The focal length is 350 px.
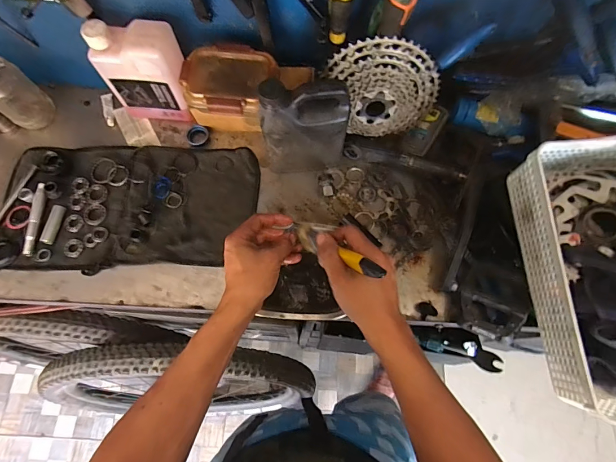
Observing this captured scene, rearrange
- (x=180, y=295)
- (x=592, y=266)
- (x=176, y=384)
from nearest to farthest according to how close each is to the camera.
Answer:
(x=176, y=384) < (x=592, y=266) < (x=180, y=295)

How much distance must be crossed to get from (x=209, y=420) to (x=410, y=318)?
3.227 feet

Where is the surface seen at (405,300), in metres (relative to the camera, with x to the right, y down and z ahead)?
(0.156, 0.111, 0.568)

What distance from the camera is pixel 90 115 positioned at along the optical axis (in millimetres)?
663

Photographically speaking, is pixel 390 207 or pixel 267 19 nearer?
pixel 267 19

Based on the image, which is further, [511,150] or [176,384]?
[511,150]

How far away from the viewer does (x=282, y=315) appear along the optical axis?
536 millimetres

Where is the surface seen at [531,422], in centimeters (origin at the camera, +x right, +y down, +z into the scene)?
(78.3, 67.0, 123.7)

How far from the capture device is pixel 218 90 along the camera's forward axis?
1.848 ft

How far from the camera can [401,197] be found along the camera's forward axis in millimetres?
623

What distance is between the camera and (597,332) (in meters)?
0.41

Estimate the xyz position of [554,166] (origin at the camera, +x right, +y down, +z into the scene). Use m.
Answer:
(0.345, -0.090, 0.494)

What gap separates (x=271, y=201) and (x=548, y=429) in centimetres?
132.7

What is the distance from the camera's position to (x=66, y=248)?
58.2 cm

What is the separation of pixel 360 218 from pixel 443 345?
0.29 m

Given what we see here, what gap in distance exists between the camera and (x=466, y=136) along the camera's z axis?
63.9cm

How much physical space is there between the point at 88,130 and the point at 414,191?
0.61 metres

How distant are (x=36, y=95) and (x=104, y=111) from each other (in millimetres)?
106

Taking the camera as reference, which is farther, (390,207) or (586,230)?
(390,207)

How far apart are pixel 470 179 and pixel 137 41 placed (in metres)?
0.53

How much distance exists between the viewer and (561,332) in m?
0.42

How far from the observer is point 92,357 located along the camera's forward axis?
713mm

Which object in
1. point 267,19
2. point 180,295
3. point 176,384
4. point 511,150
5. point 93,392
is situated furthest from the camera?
point 93,392
